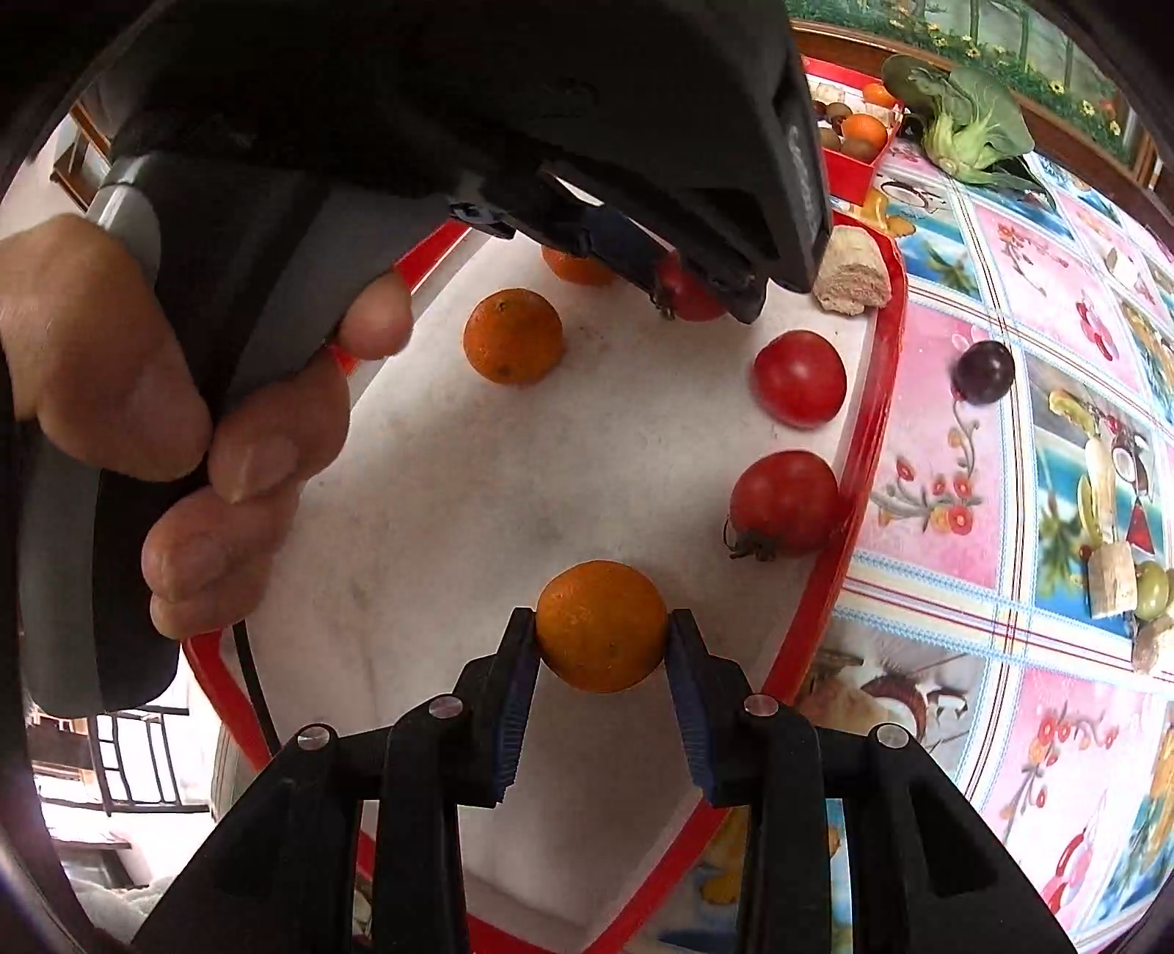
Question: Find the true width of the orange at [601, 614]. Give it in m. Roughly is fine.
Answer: Roughly 0.03 m.

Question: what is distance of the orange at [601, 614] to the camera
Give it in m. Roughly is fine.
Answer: Roughly 0.11 m.

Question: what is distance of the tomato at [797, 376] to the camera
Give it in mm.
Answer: Roughly 127 mm.

